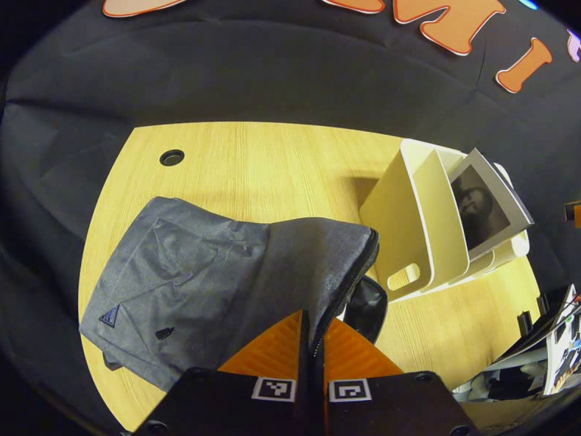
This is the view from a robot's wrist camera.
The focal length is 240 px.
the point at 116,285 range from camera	258 millimetres.
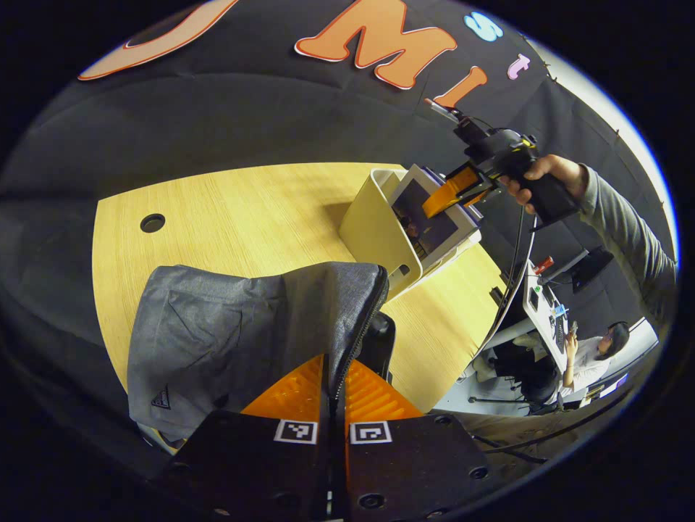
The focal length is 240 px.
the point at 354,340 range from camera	130 millimetres.
